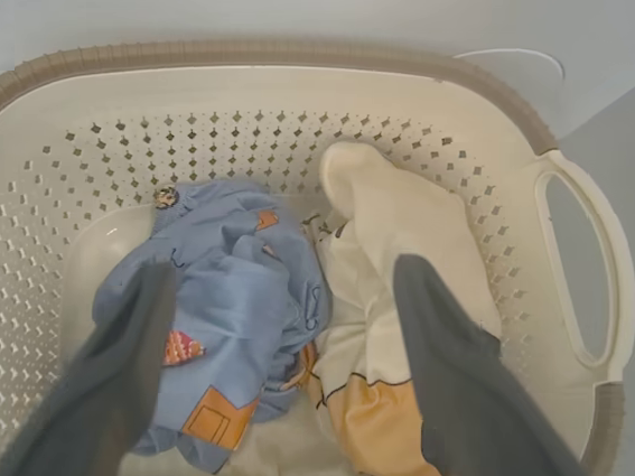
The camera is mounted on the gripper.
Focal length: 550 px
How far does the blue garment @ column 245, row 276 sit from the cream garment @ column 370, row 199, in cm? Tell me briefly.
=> About 7.9 cm.
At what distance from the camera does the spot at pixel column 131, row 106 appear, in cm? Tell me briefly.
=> I'd estimate 27.6 cm.
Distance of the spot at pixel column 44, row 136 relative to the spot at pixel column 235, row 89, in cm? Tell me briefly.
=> About 9.7 cm apart.
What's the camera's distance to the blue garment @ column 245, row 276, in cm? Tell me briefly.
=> Depth: 25.6 cm.
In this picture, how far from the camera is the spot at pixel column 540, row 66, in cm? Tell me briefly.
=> Estimated at 31.6 cm.
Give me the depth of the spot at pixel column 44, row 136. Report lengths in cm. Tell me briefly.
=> The camera is 26.2 cm from the spot at pixel column 44, row 136.
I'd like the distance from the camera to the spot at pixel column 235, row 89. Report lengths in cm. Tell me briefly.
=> I'd say 28.1 cm.
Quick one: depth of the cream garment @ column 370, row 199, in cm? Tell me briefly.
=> Close to 29.2 cm.
